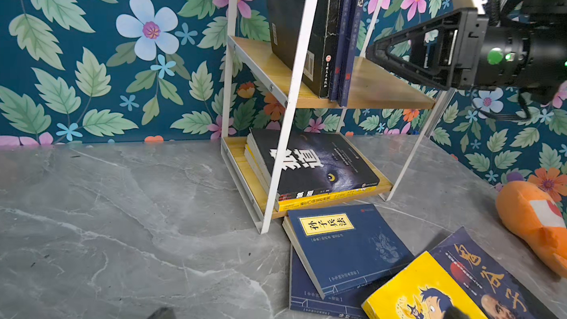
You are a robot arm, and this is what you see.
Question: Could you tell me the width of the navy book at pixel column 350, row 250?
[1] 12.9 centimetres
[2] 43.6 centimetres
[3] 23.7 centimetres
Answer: [1]

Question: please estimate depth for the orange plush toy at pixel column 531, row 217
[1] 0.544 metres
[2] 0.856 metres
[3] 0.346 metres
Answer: [1]

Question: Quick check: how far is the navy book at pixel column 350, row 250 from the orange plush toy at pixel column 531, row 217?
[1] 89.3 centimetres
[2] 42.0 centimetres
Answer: [2]

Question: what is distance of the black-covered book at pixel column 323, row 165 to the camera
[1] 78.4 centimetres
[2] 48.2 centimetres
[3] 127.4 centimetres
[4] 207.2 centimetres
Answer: [2]

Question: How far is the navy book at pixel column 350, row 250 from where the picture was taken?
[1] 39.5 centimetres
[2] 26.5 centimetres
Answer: [1]

